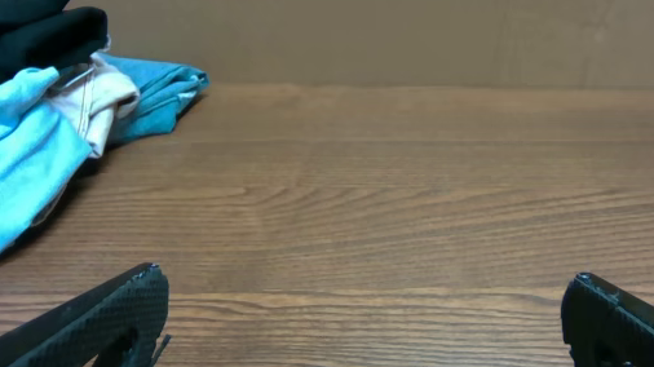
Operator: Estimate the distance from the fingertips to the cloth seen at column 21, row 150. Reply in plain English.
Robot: From the end effector fingertips to the cloth seen at column 21, row 150 it is 0.361 m.
